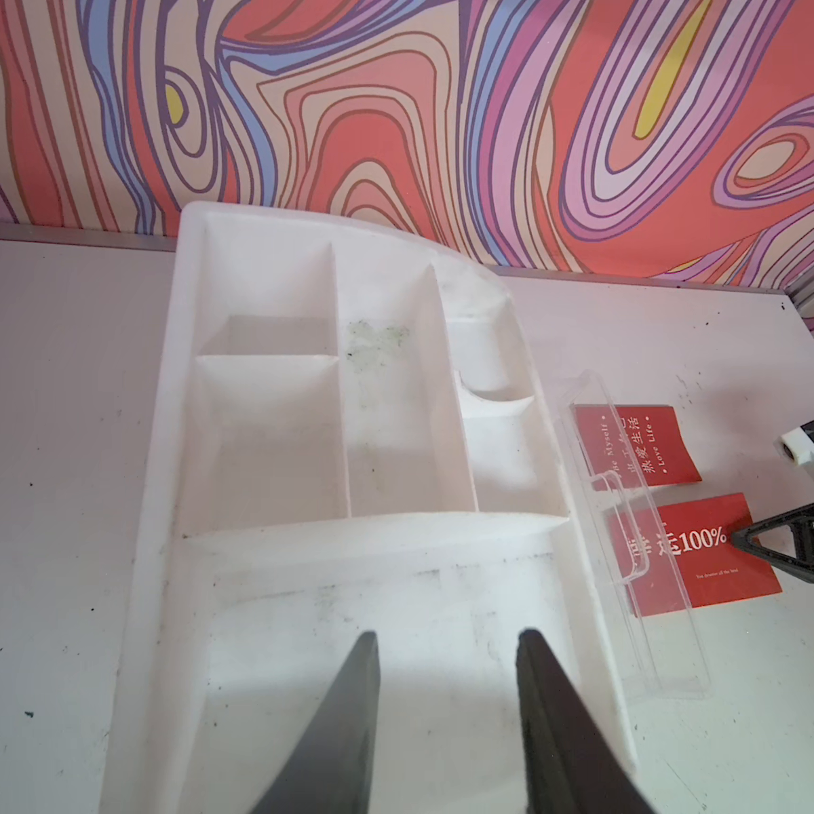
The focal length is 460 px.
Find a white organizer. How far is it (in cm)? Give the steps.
Position in the image: (331, 555)
Opposite edges: (141, 506), (587, 552)
Size in the image = √((587 - 141)² + (552 - 506)²) = 448 px
True size ≈ 17.8 cm
Distance = focal length × true size / size in the image = 460 × 17.8 / 448 = 18.3 cm
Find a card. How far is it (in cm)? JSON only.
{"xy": [724, 574], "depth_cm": 47.1}
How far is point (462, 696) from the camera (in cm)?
18.7
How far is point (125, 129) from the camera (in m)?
0.427
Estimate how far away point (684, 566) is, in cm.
46.5
